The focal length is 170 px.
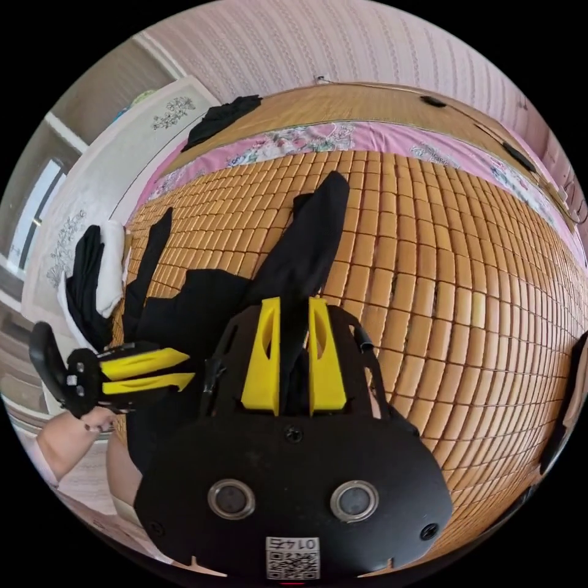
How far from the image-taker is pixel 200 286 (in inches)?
8.59

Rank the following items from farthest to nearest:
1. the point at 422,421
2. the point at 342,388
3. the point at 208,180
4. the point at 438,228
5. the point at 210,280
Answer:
the point at 208,180 > the point at 210,280 > the point at 438,228 > the point at 422,421 > the point at 342,388

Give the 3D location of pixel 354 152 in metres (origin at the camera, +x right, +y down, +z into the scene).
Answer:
(0.102, -0.247, 0.217)

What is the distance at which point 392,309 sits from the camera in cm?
14.6

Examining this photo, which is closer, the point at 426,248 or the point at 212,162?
the point at 426,248

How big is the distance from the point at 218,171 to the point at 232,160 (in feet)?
0.156

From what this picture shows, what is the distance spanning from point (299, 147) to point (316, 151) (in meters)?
0.052

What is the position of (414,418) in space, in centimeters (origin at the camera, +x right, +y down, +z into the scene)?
(11.1, 11.0, 11.1)

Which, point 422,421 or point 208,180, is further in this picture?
point 208,180

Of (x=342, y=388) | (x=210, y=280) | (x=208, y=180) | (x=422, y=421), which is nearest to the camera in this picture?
(x=342, y=388)

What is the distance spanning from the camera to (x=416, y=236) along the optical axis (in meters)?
0.154

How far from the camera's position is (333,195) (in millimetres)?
186

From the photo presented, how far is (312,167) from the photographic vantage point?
0.234 metres

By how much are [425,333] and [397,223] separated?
0.406 ft

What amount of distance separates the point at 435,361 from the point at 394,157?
29.6 cm

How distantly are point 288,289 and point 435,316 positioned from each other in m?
0.150

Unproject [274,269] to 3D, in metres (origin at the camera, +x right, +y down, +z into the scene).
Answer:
(-0.022, -0.033, 0.188)

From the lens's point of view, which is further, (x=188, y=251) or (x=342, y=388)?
(x=188, y=251)

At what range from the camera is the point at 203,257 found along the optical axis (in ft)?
0.819

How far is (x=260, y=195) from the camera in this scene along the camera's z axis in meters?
0.252

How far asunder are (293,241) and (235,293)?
0.302 ft

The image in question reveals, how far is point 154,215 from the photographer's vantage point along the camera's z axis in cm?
41.3

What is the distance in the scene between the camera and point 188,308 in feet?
0.710
